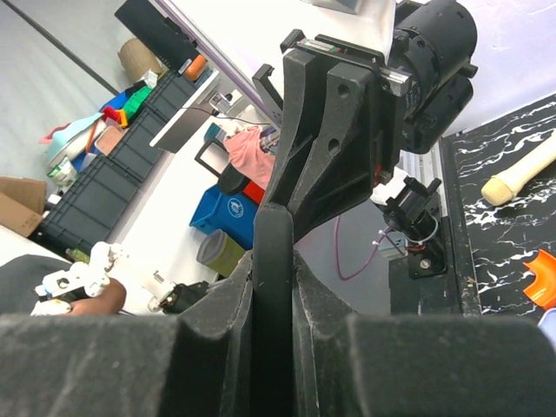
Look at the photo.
Find the depth of pixel 236,83. Measure in m.
=> 0.82 m
For this photo, is pixel 49,234 or pixel 516,112 closer to the camera?
=> pixel 516,112
Which has more distance from the camera: pixel 378,195 or pixel 86,134?
=> pixel 86,134
